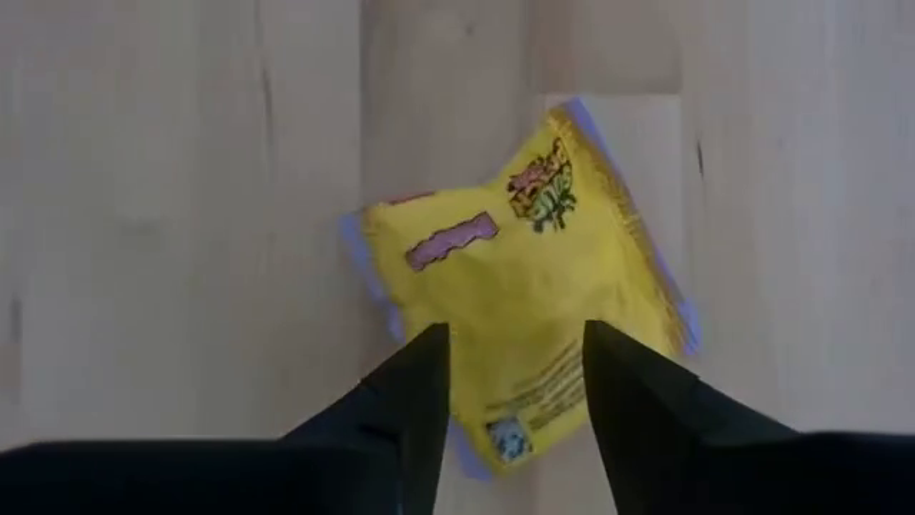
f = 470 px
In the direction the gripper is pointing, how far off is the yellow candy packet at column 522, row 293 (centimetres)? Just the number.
0.7
